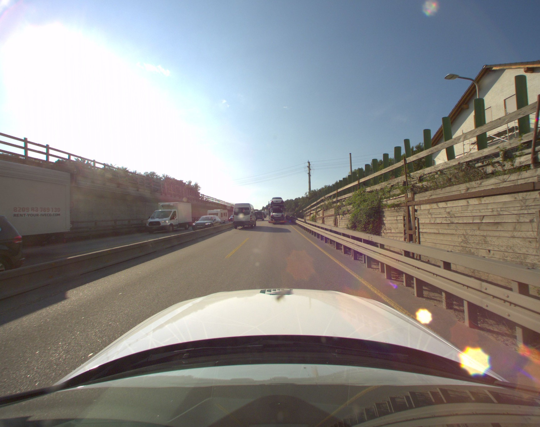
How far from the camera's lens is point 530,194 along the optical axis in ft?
9.67

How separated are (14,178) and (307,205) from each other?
74.5 feet

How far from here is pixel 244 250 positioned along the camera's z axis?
341 inches

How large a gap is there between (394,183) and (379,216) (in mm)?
1183

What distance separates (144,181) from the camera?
2331 centimetres

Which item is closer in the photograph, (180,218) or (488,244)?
(488,244)

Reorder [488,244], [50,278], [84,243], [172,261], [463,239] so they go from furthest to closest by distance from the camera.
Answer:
[84,243], [172,261], [50,278], [463,239], [488,244]

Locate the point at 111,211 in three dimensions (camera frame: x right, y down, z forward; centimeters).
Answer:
(-1615, -9, 2009)

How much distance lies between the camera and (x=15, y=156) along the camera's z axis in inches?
466

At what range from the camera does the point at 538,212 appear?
2.84m

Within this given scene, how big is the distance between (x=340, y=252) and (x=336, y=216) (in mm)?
3387

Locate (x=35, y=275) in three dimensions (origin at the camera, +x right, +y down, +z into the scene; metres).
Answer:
(-5.09, 1.32, 4.31)

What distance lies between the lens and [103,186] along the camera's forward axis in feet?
58.9

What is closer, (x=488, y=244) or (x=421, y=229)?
(x=488, y=244)

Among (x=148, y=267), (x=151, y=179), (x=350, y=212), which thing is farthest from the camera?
(x=151, y=179)

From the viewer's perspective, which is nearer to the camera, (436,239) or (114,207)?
(436,239)

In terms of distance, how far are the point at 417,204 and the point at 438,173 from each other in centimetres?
85

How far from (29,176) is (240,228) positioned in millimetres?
15546

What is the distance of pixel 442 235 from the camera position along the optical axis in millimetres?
4519

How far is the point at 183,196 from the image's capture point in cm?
3347

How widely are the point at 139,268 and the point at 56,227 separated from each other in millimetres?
5694

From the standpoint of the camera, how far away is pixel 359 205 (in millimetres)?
8524

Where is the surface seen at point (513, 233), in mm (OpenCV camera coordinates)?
(3767, 322, 3175)
